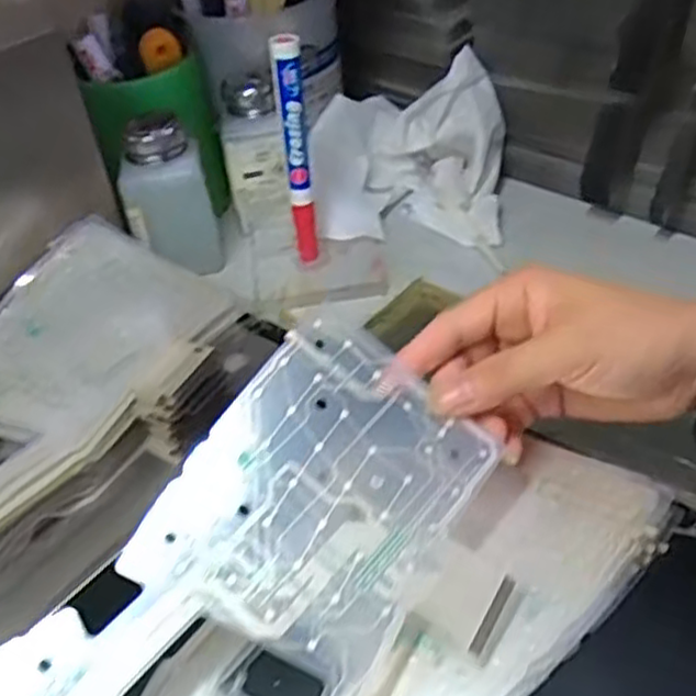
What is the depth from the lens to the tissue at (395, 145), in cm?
52.3
